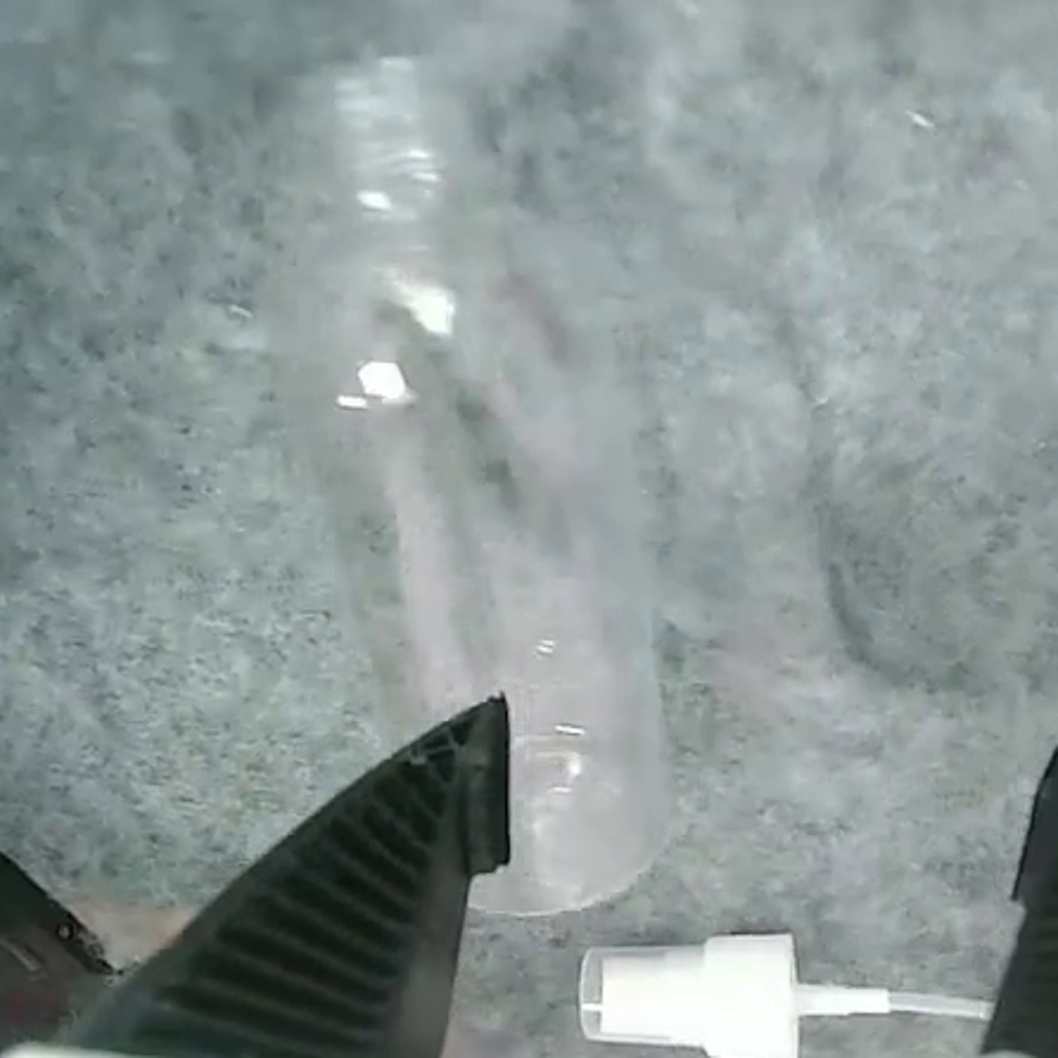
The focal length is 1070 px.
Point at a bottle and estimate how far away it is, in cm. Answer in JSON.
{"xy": [470, 437], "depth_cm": 16.1}
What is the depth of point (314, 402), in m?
0.159
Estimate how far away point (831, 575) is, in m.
0.172
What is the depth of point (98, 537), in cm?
17.2
